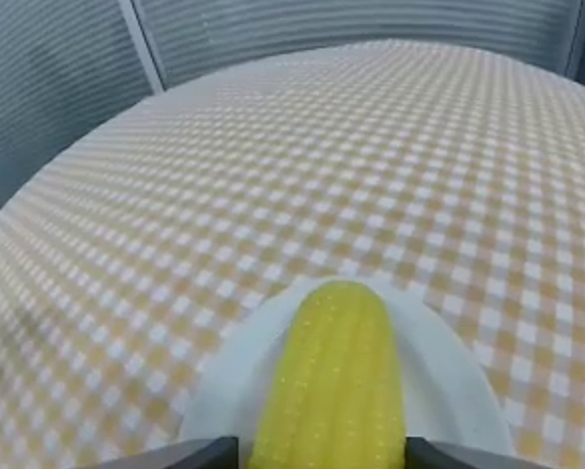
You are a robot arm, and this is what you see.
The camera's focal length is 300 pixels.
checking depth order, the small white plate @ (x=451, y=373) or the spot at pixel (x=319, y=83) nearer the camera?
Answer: the small white plate @ (x=451, y=373)
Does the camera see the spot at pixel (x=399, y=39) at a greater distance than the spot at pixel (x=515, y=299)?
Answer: yes
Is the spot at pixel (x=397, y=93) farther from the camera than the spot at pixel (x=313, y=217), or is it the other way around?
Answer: the spot at pixel (x=397, y=93)
